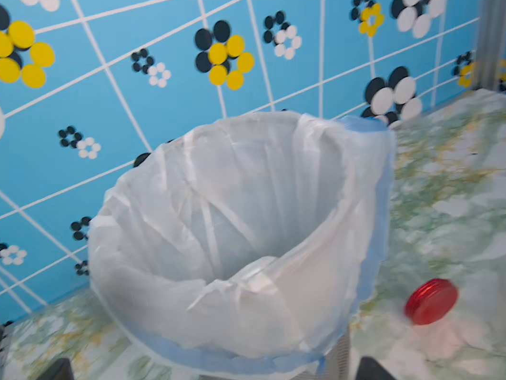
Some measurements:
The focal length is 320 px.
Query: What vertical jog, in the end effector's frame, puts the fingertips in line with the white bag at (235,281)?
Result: Go 5.0 centimeters down.
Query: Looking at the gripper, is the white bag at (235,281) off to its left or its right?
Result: Looks like right.
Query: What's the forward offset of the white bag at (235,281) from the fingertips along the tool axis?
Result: Around 9.5 centimeters to go.
